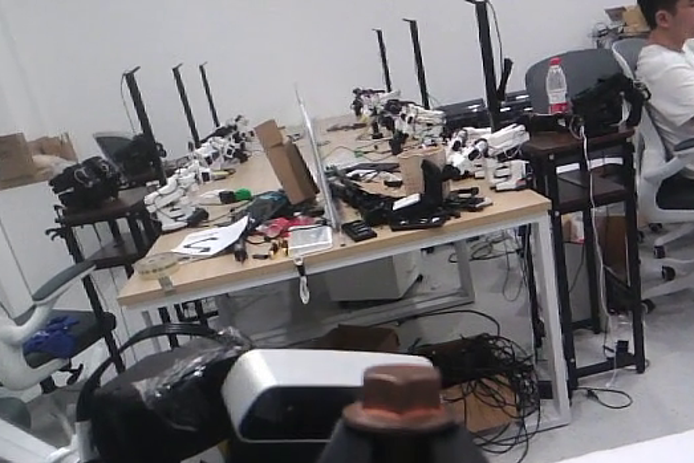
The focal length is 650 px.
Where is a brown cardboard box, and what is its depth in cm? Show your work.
Position in the image: (12, 153)
Edges: (5, 135), (19, 178)
Span in the image = √((19 − 5)² + (178 − 135)²) = 45 px
Actual span ≈ 24.0 cm
Distance = focal length × actual span / span in the image = 650 × 24.0 / 45 = 346.7 cm
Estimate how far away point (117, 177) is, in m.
2.549
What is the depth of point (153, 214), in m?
2.305
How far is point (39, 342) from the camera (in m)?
2.314
